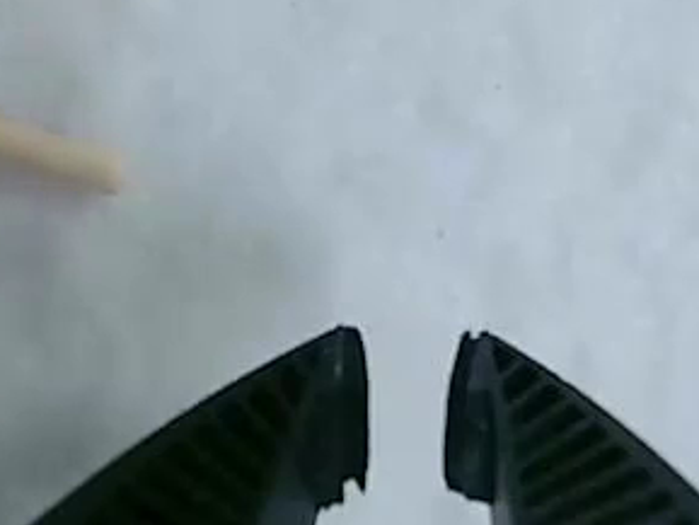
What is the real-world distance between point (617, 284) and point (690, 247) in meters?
0.019

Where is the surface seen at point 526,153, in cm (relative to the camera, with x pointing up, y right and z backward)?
(2.2, 3.6, -22.2)

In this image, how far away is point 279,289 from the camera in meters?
0.209

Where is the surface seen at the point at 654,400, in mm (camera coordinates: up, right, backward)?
(-29, 64, -227)

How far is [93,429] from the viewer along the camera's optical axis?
0.657ft

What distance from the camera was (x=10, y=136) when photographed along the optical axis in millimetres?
194

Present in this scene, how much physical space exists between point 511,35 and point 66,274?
100 mm

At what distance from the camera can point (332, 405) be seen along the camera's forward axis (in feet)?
0.401

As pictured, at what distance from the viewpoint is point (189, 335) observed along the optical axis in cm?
20.4

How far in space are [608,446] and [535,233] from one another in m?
0.114

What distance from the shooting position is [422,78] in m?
0.217

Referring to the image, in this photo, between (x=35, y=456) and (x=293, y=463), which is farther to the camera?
(x=35, y=456)

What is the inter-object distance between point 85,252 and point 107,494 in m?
0.105

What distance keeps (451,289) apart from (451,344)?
0.036 ft

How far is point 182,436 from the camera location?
0.361 ft

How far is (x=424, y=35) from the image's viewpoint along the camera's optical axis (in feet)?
0.714

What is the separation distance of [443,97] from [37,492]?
106 mm

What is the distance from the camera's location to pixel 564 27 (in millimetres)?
226

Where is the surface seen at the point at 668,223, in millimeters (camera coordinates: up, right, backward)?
(8, 69, -231)
